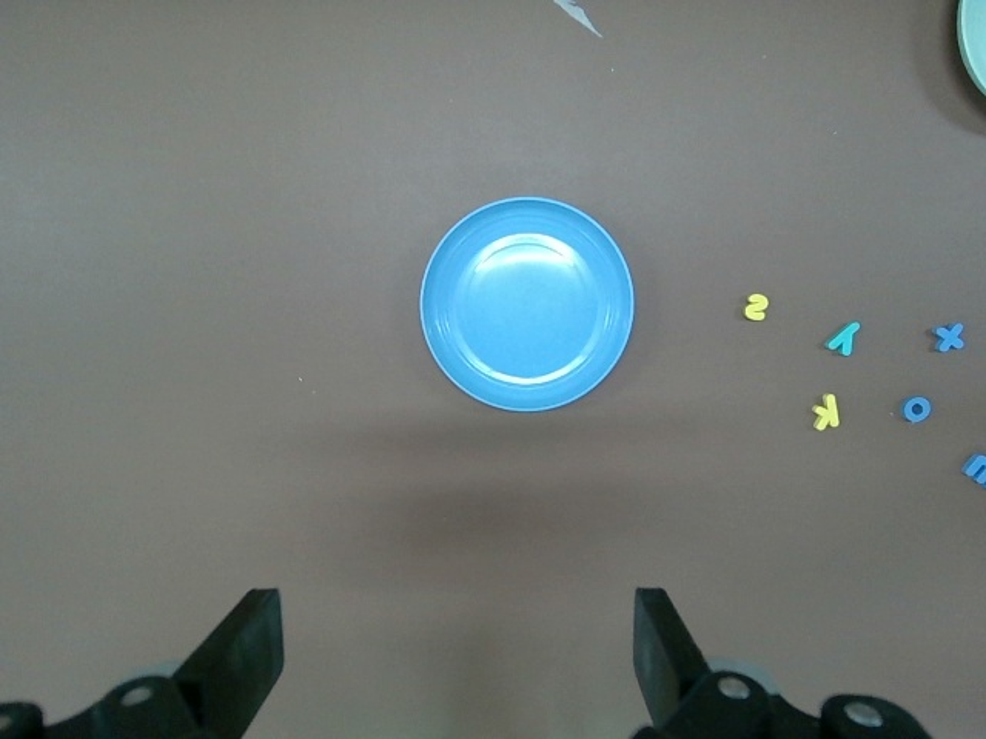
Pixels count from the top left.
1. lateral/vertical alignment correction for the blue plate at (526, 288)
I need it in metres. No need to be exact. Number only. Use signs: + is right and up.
[+0.04, +0.11]
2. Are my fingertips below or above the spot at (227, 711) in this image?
above
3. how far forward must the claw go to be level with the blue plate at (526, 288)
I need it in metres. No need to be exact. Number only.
0.41
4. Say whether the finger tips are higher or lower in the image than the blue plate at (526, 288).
lower
